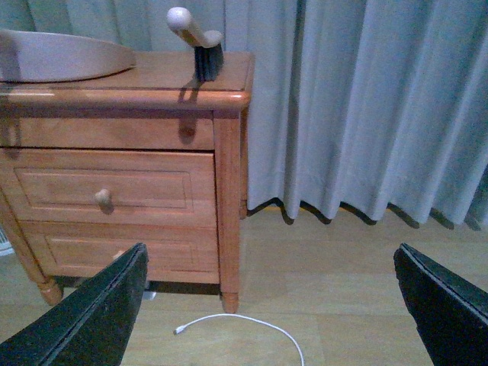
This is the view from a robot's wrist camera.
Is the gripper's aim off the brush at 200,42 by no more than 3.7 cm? No
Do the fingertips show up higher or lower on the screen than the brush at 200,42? Lower
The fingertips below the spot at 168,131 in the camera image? Yes
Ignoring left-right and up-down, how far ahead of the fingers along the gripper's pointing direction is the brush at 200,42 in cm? 37.6 cm
